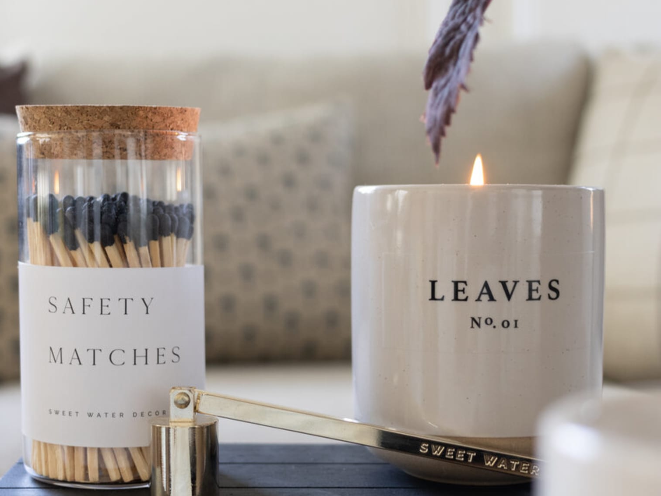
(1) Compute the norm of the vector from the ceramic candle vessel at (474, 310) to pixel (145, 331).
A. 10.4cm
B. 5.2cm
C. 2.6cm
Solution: A. 10.4cm
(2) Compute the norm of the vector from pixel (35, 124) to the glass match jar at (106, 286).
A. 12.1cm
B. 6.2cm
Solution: B. 6.2cm
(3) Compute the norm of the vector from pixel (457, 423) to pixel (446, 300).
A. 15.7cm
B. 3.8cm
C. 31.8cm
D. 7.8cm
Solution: B. 3.8cm
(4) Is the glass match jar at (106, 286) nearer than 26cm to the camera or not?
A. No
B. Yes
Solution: A. No
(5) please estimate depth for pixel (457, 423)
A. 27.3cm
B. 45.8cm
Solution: B. 45.8cm
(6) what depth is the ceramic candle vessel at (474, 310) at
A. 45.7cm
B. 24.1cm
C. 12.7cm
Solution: A. 45.7cm
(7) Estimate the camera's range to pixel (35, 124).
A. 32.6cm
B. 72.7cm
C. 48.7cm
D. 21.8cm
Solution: C. 48.7cm
